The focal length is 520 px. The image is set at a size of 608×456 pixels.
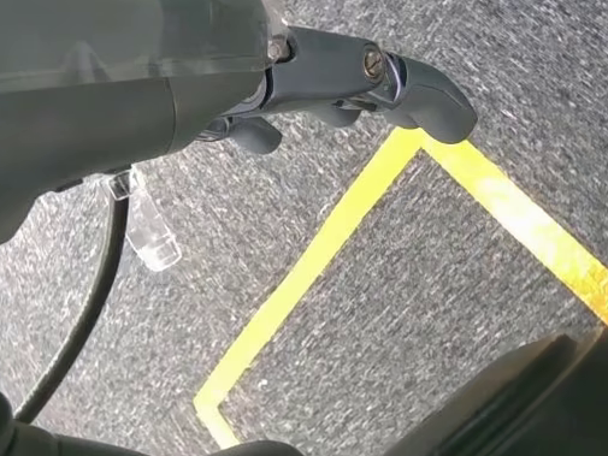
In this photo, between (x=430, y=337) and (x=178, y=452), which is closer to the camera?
(x=430, y=337)

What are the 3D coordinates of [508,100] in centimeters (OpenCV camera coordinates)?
(12.9, -8.0, 32.4)

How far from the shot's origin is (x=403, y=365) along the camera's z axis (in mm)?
386

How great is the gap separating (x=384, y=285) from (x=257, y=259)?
12.3cm

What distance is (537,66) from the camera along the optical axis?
1.024ft

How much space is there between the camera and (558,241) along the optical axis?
0.315m

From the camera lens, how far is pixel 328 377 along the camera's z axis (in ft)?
1.405

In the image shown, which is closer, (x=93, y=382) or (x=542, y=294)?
(x=542, y=294)

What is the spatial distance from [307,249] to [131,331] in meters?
0.255

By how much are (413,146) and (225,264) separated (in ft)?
0.680

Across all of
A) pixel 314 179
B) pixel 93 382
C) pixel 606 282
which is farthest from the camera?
pixel 93 382

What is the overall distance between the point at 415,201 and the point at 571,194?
0.102 m

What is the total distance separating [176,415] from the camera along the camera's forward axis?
544mm

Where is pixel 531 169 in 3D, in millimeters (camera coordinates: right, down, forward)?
(143, -37, 320)

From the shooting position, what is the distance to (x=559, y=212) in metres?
0.314

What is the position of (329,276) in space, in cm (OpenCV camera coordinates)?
(2.1, 3.9, 41.6)

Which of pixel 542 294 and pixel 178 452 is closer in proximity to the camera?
pixel 542 294

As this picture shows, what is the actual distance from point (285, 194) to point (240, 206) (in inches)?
2.02

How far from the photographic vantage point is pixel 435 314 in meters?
0.367

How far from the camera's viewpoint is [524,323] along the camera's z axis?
332mm

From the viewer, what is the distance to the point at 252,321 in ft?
1.536

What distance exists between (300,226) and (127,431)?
1.146ft

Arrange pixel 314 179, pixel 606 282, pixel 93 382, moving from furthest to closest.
pixel 93 382
pixel 314 179
pixel 606 282
